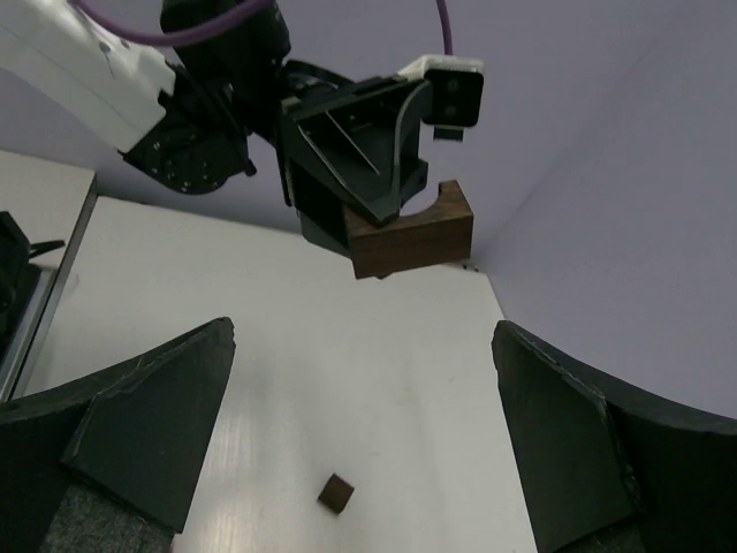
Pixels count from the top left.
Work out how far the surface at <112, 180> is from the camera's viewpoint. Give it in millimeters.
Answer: Depth: 683 mm.
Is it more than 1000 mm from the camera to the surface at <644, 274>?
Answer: No
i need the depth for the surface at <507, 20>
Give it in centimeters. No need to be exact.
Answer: It's 62 cm away.
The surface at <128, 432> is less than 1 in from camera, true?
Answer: No
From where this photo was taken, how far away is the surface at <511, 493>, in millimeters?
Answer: Its depth is about 598 mm.
